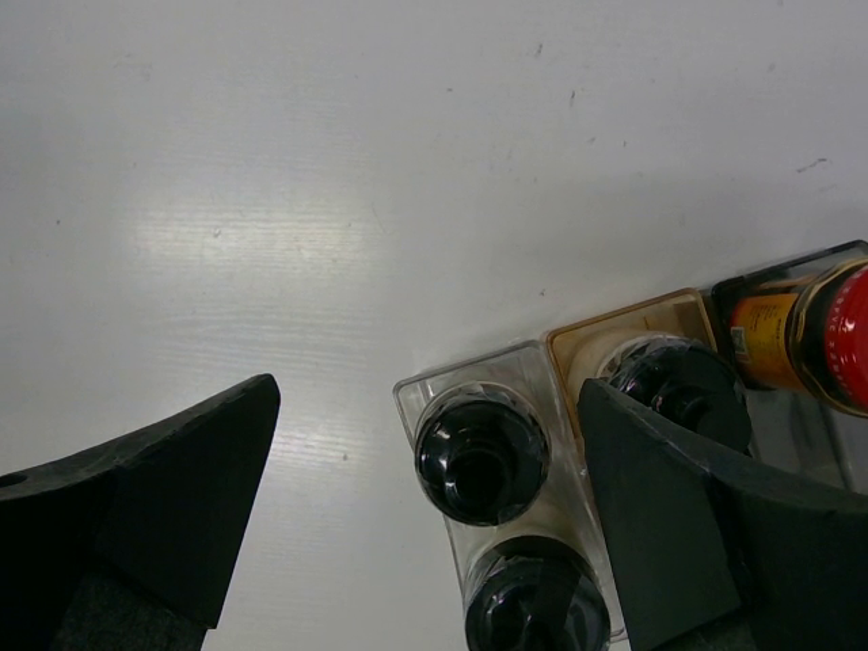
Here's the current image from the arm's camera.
How far is the black-lidded jar near [483, 453] beyond where the jaws currently end, along the gripper axis? In millimeters, please.
Answer:
13 millimeters
Is the red cap positioned to the left or right of the gripper in this frame?
Answer:
right
Give me the depth of the red cap. In millimeters, please.
Answer:
190 millimeters
Tell me the sideways offset of the black-lidded jar near [483, 453] relative to the end effector. In millimeters, please.
Answer:
20 millimeters to the right
